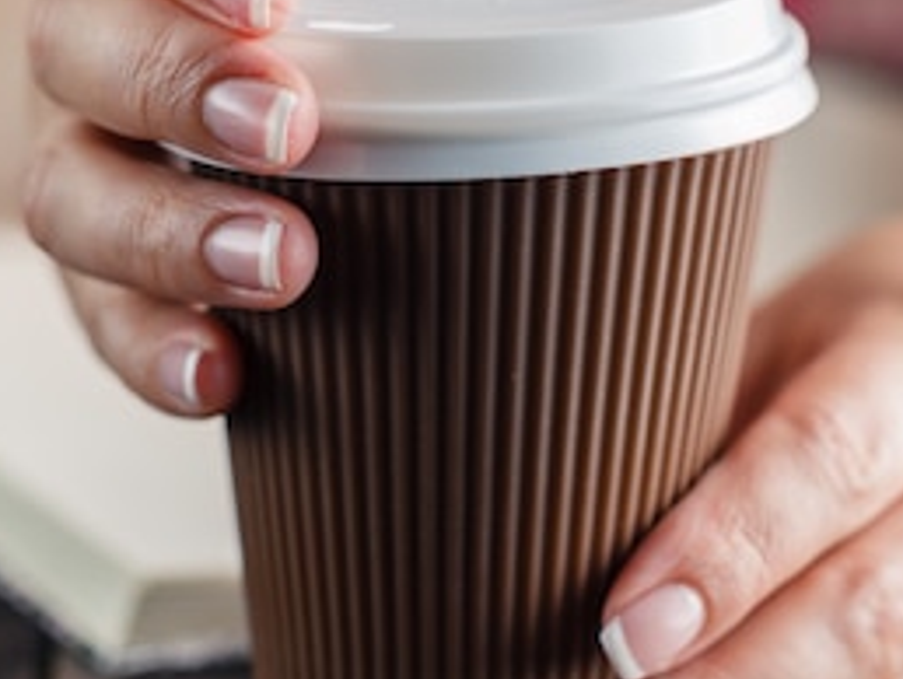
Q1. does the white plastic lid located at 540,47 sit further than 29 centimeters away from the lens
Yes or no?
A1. yes

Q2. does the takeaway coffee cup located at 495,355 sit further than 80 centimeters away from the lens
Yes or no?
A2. no

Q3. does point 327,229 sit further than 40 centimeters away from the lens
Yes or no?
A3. yes

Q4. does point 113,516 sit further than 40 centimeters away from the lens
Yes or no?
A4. yes

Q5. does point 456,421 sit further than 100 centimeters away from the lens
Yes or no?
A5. no

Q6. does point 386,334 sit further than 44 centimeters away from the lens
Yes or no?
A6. yes

